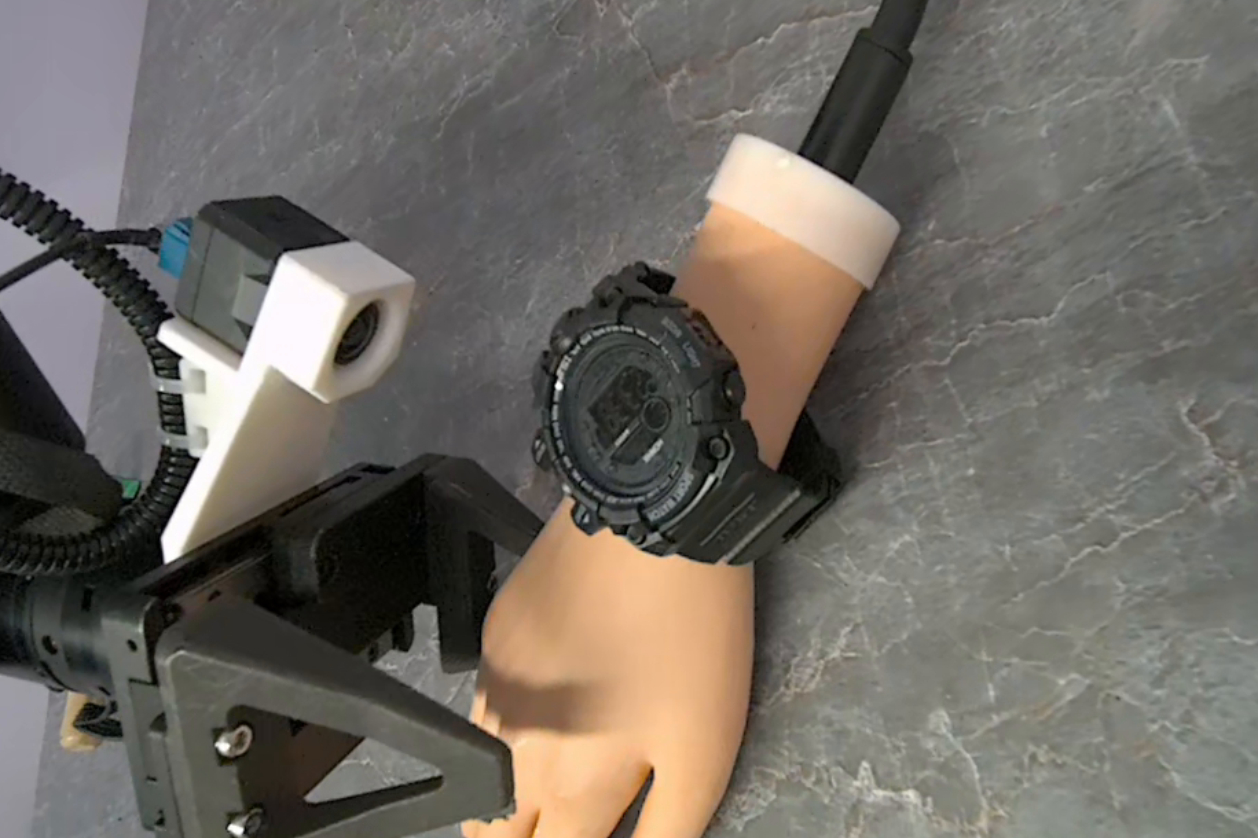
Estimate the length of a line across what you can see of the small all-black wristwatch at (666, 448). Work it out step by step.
Physical size: about 7.0 cm
Opposite edges: (555, 325), (762, 554)
Size in pixels = sqrt((762 - 555)^2 + (554 - 325)^2) = 309 px
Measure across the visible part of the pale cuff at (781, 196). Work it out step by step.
Physical size: about 4.6 cm
Opposite edges: (720, 166), (889, 251)
Size in pixels = sqrt((889 - 720)^2 + (251 - 166)^2) = 189 px
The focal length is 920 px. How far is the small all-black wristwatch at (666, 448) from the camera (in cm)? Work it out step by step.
Depth = focal length * physical size / size in pixels = 920 * 7.0 / 309 = 20.8 cm
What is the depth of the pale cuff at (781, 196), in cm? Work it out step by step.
Depth = focal length * physical size / size in pixels = 920 * 4.6 / 189 = 22.4 cm
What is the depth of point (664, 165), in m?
0.31
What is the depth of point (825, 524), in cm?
25.5
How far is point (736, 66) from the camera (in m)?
0.30
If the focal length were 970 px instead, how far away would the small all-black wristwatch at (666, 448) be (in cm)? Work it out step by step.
Depth = focal length * physical size / size in pixels = 970 * 7.0 / 309 = 22.0 cm
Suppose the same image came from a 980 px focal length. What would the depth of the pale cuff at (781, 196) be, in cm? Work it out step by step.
Depth = focal length * physical size / size in pixels = 980 * 4.6 / 189 = 23.9 cm
